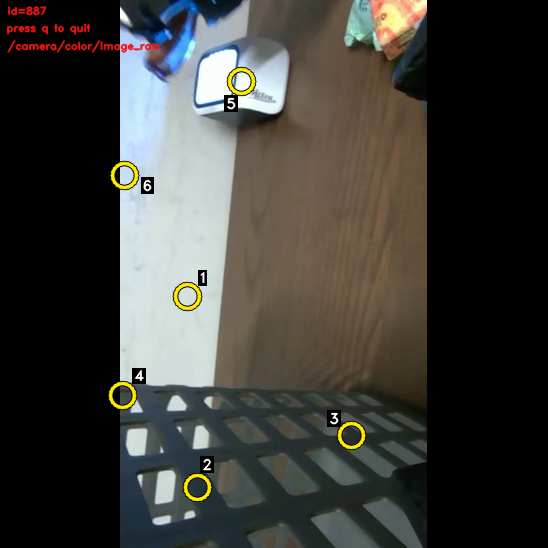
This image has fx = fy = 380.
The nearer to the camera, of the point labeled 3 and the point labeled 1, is the point labeled 3.
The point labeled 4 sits 19.3 centimeters from the camera.
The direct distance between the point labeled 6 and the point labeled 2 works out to 49.6 centimeters.
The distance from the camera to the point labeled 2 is 12.0 centimeters.
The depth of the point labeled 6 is 53.1 centimeters.
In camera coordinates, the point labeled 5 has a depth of 46.2 centimeters.
